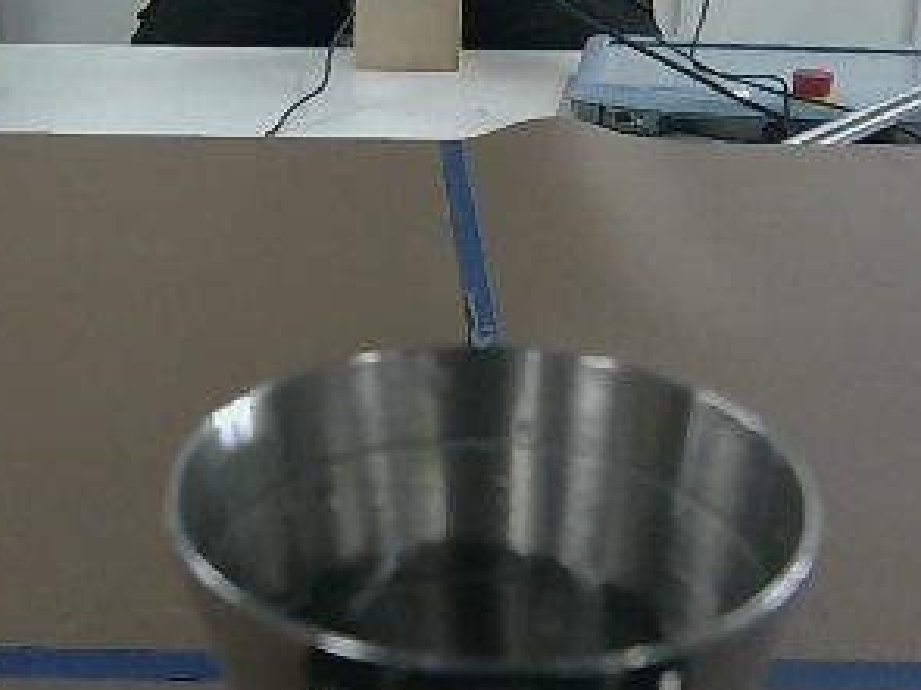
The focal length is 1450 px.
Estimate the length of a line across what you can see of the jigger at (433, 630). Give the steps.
Actual size: about 7.0 cm
Edge pixels: (210, 630), (772, 630)
Apparent size = 772 - 210 = 562 px
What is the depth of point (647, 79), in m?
1.117
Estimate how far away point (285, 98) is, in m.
1.186
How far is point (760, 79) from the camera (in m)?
1.117
